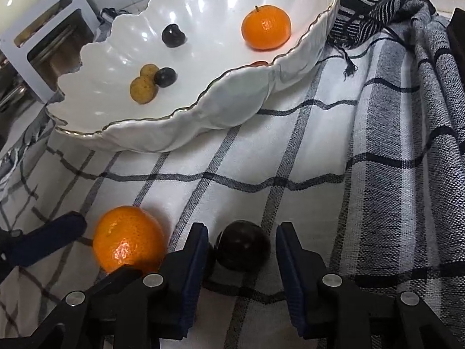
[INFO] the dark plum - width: 26 millimetres
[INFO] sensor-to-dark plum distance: 117 millimetres
